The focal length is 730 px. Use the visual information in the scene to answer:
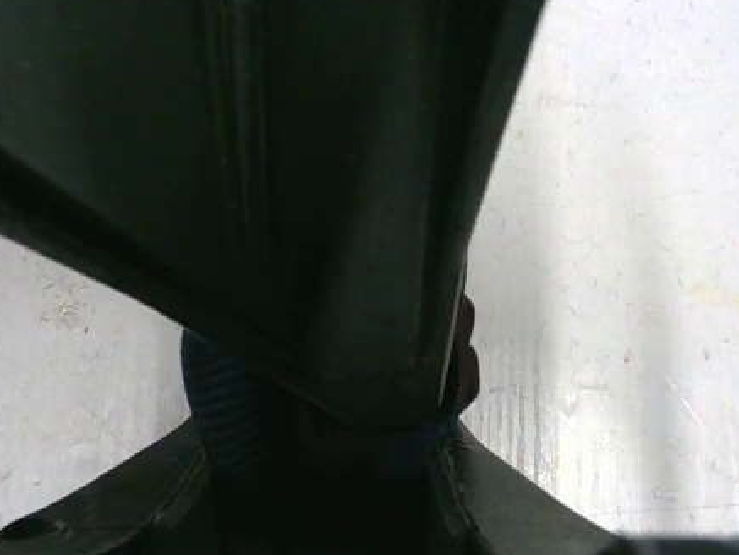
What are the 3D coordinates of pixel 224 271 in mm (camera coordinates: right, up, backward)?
(-15, 1, -77)

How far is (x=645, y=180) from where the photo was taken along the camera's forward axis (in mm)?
172

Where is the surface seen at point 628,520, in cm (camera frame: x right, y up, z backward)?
(5.6, -5.2, -15.5)

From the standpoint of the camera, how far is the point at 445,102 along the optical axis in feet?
0.23

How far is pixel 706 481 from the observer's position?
158mm

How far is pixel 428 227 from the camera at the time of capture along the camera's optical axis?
80 millimetres

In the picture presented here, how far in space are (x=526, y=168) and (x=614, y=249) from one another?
0.089ft

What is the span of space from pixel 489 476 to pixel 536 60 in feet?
0.38

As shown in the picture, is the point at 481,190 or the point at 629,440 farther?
the point at 629,440

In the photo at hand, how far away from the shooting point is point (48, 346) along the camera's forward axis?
0.15 meters

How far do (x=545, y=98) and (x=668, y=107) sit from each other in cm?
3.0

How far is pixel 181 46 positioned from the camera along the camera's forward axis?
2.44 inches

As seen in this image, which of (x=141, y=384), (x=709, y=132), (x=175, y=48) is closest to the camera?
(x=175, y=48)

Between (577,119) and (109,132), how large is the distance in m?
0.13

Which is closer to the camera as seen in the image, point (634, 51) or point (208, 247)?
point (208, 247)

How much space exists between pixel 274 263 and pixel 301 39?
25 millimetres

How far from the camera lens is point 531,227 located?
0.17m

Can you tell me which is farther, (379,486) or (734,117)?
(734,117)

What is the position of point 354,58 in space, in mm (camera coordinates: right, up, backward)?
(-1, 20, -66)

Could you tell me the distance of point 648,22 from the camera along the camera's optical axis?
180mm

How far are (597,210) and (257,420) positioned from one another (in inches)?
3.97

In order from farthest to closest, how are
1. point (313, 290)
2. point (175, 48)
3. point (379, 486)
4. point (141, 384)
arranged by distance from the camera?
point (141, 384)
point (379, 486)
point (313, 290)
point (175, 48)

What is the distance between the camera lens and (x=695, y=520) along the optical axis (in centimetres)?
15.7
